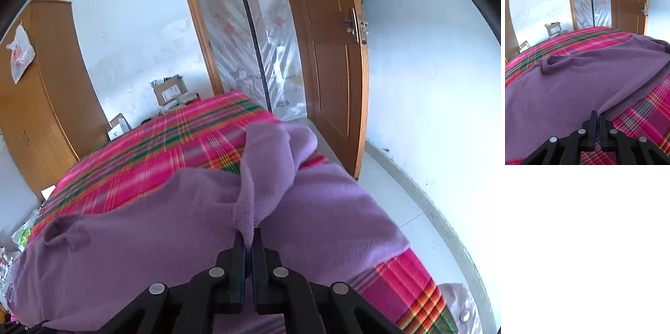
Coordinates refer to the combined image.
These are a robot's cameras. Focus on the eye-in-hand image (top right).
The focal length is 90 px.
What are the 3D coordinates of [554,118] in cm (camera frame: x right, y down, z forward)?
(-5.0, 5.2, 12.2)

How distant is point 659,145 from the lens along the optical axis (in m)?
0.078

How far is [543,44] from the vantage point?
48.1 cm

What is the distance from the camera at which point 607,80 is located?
162 millimetres

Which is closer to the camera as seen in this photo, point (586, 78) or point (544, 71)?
point (586, 78)

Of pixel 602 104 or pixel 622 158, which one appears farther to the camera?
pixel 602 104

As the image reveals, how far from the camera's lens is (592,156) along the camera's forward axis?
91 millimetres

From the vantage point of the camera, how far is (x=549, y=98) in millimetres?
152

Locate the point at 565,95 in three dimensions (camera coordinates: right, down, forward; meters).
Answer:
(-0.037, 0.021, 0.149)

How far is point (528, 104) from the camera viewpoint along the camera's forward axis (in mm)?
151

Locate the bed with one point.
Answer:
(651,114)

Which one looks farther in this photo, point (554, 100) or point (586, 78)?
point (586, 78)

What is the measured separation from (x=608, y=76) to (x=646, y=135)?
0.121 metres

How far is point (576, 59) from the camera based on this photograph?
0.205 metres

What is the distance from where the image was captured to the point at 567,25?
119.3 cm

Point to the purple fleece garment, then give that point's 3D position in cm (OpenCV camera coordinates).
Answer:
[572, 82], at (-2.8, -0.1, 16.8)

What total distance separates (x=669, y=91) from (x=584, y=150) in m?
0.192

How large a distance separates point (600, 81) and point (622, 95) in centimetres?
4.6

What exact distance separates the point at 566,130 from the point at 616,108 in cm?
7.8
